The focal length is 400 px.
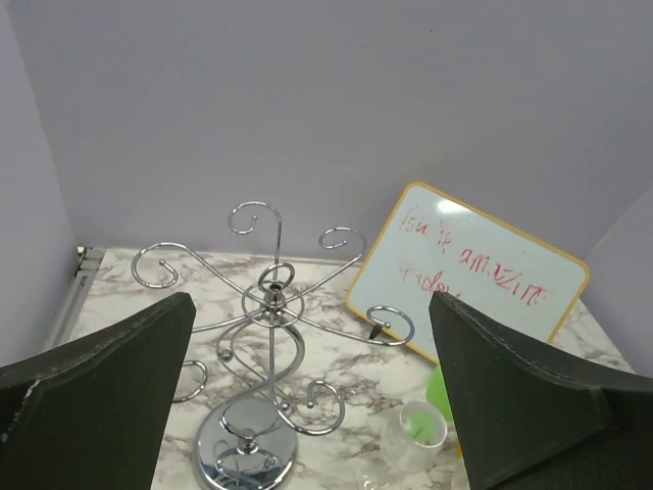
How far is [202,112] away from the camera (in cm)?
64.3

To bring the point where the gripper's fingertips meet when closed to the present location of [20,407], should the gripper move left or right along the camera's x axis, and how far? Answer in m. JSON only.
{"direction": "left", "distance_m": 0.045}

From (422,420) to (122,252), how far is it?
2.100ft

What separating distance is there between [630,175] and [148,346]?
103.7 centimetres

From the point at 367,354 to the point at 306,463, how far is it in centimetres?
22.5

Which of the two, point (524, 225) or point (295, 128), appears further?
point (524, 225)

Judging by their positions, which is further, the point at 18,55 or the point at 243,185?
the point at 243,185

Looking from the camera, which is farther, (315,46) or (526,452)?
(315,46)

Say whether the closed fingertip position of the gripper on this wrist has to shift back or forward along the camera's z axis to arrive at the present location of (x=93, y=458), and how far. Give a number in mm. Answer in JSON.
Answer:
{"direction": "back", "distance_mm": 63}

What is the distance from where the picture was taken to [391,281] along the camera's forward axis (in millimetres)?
759

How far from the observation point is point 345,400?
657mm

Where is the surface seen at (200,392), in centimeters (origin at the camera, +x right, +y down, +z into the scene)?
(-20.0, 21.9, 61.3)

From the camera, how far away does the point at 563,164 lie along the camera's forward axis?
0.808 m

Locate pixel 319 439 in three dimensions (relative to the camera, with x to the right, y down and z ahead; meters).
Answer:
(-0.015, 0.286, 0.601)

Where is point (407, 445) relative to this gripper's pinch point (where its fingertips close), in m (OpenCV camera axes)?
(0.096, 0.205, 0.306)

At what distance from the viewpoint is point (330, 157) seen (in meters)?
0.729

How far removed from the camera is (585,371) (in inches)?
2.98

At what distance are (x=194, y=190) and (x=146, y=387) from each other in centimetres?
68.0

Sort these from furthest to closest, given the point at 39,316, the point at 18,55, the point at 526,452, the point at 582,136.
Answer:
the point at 582,136 > the point at 39,316 > the point at 18,55 > the point at 526,452

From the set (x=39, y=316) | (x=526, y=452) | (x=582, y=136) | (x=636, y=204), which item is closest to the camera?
(x=526, y=452)

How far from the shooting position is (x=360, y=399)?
66.4 cm

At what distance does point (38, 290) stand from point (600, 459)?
30.44 inches

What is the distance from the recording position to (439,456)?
24.41 inches

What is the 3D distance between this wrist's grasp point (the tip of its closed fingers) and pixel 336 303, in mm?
669

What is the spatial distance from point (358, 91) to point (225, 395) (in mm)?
528

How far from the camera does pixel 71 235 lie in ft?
2.507

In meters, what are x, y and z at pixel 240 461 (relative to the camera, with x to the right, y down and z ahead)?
(-0.120, 0.285, 0.533)
